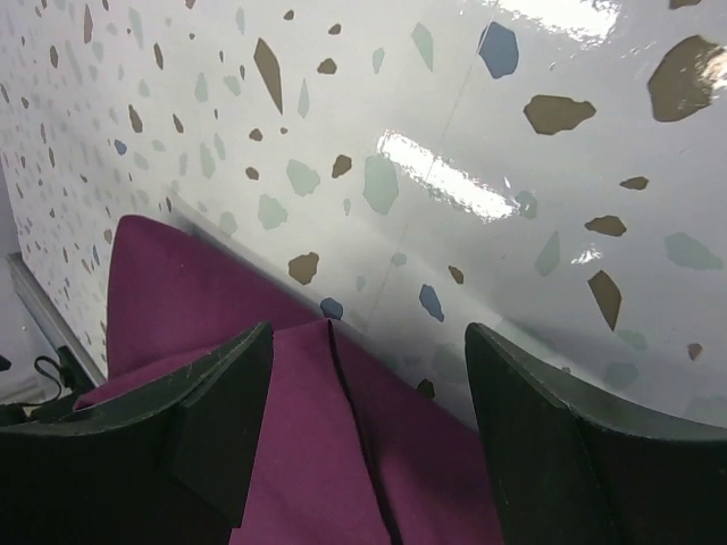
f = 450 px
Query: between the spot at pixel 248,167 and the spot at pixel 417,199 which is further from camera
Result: spot at pixel 248,167
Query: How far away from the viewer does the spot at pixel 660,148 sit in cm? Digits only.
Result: 11.4
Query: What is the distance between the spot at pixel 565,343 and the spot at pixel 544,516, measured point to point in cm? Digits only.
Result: 7.7
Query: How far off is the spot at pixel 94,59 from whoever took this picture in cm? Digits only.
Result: 30.6
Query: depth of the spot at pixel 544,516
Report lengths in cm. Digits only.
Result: 8.1
